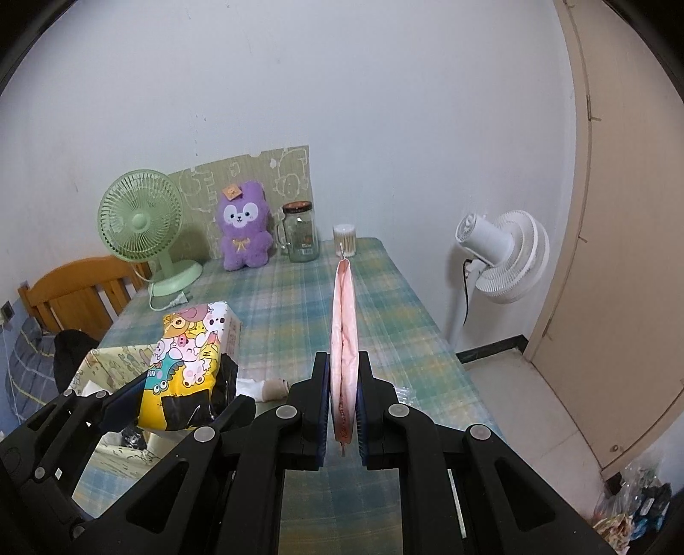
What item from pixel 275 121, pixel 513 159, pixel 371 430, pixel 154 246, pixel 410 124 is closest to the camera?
pixel 371 430

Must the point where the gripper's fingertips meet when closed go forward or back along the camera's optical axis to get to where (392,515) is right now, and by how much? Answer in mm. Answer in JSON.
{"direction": "forward", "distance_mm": 54}

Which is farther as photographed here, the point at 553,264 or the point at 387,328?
the point at 553,264

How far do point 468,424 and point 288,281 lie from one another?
1.466ft

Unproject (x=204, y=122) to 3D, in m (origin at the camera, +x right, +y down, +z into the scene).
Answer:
(-0.353, -0.449, 0.512)

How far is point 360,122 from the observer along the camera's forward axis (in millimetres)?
584

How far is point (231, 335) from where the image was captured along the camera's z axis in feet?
0.442

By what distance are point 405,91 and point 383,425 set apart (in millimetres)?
772

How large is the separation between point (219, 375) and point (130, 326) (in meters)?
0.549

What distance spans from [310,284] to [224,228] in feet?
0.906

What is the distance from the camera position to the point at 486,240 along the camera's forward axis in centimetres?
60.9

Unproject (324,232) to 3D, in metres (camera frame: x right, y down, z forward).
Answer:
(-0.044, -0.176, 0.739)

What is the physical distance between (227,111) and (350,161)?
36.3 centimetres

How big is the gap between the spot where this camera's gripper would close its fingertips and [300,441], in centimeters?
6.2

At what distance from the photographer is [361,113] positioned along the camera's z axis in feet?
1.869

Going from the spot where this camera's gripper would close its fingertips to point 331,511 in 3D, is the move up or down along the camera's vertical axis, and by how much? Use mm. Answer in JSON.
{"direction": "down", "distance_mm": 175}

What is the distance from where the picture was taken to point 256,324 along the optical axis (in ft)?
1.482

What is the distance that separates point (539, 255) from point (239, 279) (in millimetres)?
758

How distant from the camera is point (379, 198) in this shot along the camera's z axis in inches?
27.82

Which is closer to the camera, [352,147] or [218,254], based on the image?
[352,147]

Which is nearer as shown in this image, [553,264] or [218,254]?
[218,254]

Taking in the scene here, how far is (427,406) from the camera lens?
290 mm

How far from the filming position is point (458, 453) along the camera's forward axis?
6.1 centimetres

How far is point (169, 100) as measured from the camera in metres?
0.446

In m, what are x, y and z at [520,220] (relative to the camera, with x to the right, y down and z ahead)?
(0.514, -0.212, 0.603)

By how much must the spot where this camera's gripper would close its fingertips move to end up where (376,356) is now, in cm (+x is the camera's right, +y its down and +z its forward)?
(5.2, 5.2, 24.1)

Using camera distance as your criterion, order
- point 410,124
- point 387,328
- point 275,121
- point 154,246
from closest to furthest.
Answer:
point 387,328
point 154,246
point 275,121
point 410,124
